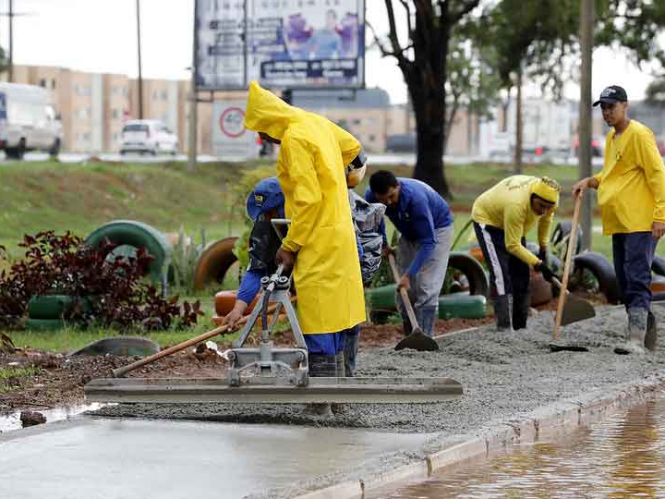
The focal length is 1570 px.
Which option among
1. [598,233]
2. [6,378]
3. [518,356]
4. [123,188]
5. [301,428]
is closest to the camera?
[301,428]

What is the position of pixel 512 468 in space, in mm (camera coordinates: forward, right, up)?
(7643, 872, -1065)

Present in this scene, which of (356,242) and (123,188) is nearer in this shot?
(356,242)

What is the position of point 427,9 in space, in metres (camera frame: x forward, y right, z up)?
(35.72, 2.15, 5.44)

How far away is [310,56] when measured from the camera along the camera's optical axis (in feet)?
129

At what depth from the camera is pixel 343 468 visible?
23.0 feet

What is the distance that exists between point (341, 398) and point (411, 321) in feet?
11.2

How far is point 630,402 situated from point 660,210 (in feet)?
6.94

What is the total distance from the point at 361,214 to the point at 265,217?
669 mm

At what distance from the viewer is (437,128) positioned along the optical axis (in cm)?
3815

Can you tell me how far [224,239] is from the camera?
16189 mm

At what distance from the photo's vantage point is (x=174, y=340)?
11955 millimetres

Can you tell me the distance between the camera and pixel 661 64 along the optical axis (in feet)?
130

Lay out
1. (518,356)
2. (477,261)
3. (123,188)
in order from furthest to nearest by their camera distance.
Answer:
1. (123,188)
2. (477,261)
3. (518,356)

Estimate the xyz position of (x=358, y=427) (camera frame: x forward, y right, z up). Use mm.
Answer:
(8211, 137, -927)

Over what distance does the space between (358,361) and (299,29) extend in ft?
95.5

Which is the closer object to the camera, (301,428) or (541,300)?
(301,428)

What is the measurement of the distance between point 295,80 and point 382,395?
31761mm

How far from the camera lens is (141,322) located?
12.7m

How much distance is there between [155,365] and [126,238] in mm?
5831

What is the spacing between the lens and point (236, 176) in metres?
40.4

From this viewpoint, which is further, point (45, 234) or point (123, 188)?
point (123, 188)

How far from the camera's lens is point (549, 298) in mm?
15395
